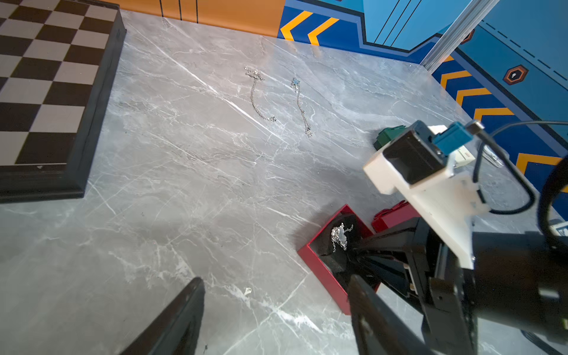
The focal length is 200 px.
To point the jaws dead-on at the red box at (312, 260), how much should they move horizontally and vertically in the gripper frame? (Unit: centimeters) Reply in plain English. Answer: The sideways and vertical offset from the gripper's axis to the red box at (312, 260) is 3.9cm right and 9.4cm down.
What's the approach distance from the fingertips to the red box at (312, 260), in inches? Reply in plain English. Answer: The forward offset of the red box at (312, 260) from the gripper's fingertips along the tool axis is 3.8in.
